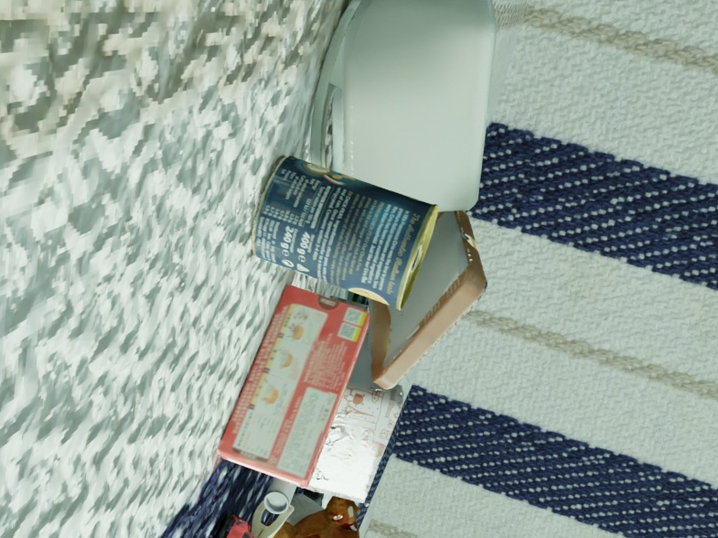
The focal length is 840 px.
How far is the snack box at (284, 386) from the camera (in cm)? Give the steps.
Opposite edges: (327, 296), (261, 472)
Physical span ≈ 15.2 cm
Span in the image = √((327 − 261)² + (472 − 296)²) = 188 px
Depth = focal length × physical span / span in the image = 840 × 15.2 / 188 = 67.9 cm
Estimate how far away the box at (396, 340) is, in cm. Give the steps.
Opposite edges: (469, 217), (311, 496)
Physical span ≈ 30.3 cm
Span in the image = √((469 − 311)² + (496 − 217)²) = 321 px
Depth = focal length × physical span / span in the image = 840 × 30.3 / 321 = 79.3 cm
